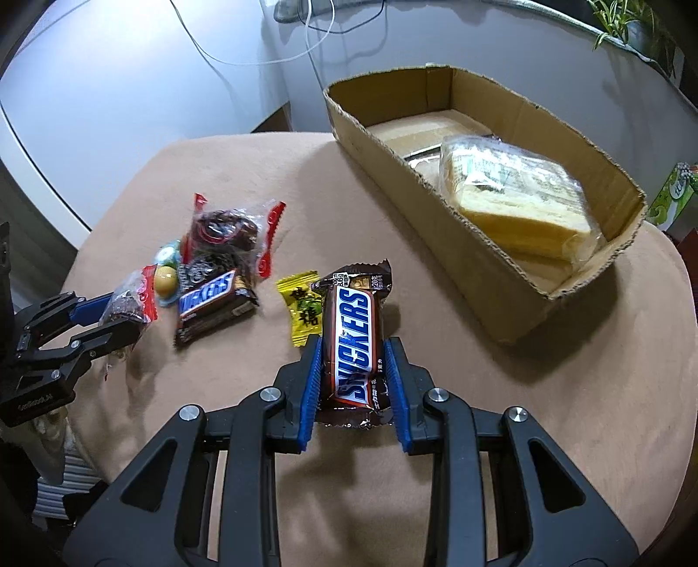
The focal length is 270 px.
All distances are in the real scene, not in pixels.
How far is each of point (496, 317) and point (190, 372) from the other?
191 millimetres

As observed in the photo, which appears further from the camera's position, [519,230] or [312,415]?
[519,230]

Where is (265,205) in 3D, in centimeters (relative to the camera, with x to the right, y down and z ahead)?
(-7.4, -6.1, 22.1)

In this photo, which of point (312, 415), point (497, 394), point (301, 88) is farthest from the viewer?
point (301, 88)

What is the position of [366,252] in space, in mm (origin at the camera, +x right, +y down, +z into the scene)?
(10, -15, 181)

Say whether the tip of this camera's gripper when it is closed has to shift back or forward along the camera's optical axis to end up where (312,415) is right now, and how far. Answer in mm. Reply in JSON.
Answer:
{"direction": "back", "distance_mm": 49}

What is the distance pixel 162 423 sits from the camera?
13.2 cm

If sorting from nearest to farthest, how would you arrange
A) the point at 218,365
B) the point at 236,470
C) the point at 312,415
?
the point at 236,470 → the point at 312,415 → the point at 218,365

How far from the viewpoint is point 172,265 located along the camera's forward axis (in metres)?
0.19

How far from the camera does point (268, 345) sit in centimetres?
15.7

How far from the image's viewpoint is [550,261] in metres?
0.14

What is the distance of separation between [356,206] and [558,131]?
0.20 m

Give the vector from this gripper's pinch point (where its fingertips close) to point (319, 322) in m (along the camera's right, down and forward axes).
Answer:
(-0.019, -0.009, 0.025)

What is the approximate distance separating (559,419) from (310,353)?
0.15 meters

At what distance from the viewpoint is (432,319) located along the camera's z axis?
15.1 centimetres

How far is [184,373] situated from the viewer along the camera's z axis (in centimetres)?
15.2

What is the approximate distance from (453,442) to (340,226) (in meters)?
0.16

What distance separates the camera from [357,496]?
105mm

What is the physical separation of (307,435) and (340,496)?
7.7 cm

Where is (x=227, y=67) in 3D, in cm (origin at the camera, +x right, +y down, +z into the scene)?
(-27.8, -46.9, 42.1)

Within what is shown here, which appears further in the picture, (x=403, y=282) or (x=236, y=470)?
(x=403, y=282)

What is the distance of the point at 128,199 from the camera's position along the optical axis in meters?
0.30

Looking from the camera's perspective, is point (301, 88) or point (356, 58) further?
point (301, 88)

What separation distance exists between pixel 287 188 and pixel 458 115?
21.5cm

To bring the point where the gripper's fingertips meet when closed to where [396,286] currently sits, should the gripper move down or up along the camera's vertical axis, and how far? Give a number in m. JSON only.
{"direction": "up", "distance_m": 0.030}

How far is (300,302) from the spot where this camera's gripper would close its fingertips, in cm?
4.7

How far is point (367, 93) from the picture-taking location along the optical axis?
23.1cm
